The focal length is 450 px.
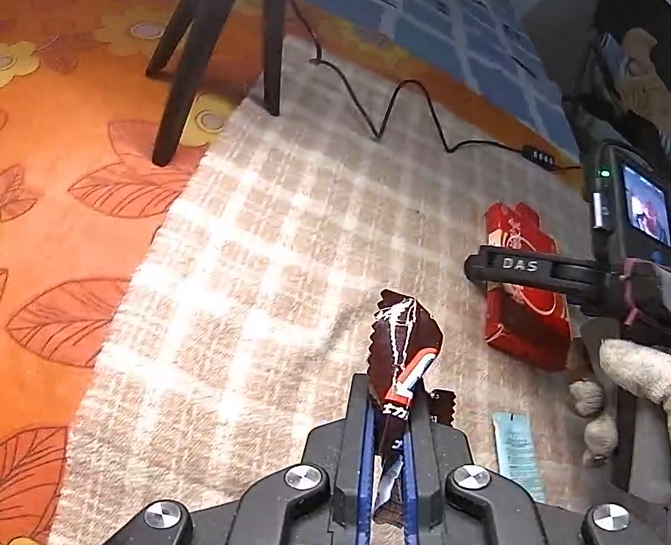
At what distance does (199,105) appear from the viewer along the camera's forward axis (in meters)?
0.33

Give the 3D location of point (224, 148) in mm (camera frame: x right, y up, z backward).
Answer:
(-79, 86, -302)

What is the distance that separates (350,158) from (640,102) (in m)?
1.34

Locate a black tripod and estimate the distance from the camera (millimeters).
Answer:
(206, 30), 232 millimeters

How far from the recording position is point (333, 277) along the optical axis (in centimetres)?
28.1

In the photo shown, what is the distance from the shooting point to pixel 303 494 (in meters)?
0.07

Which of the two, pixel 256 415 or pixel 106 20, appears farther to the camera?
pixel 106 20

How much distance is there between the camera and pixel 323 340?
0.25 meters

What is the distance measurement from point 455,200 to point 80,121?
12.27 inches

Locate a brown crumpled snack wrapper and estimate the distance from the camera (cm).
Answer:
(400, 346), 10.7 cm

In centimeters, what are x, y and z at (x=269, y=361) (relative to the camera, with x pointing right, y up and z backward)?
(-3.5, -4.7, -23.4)

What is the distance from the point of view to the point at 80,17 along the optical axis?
0.33 meters

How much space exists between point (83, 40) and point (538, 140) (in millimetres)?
572

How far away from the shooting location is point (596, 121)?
177.3cm

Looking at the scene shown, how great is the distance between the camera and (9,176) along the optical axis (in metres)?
0.23

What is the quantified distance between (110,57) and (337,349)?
11.97 inches

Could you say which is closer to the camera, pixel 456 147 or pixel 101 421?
pixel 101 421

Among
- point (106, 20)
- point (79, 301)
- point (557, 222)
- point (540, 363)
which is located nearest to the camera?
point (79, 301)

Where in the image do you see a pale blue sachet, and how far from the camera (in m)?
(518, 449), 0.260 m

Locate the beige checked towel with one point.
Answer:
(251,281)

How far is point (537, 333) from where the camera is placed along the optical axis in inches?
12.16
